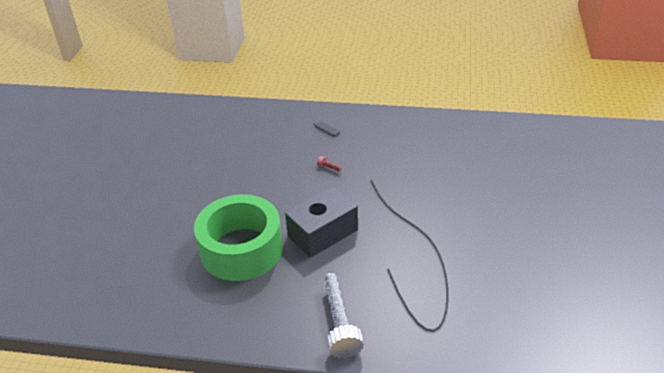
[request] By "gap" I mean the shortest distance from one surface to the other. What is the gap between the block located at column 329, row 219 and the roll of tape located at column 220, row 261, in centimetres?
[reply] 0.9
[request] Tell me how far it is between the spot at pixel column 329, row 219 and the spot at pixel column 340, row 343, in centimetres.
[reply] 17.8
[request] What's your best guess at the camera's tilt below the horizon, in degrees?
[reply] 41
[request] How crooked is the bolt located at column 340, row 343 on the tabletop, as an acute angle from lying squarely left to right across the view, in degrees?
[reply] 80
